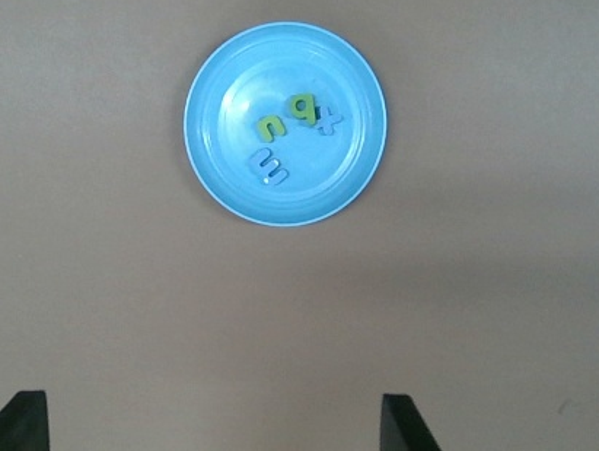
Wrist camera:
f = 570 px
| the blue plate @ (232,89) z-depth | 22.2 in |
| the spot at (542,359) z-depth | 25.4 in |
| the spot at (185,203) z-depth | 23.2 in |
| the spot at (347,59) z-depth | 21.8 in |
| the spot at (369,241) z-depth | 23.9 in |
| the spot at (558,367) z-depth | 25.6 in |
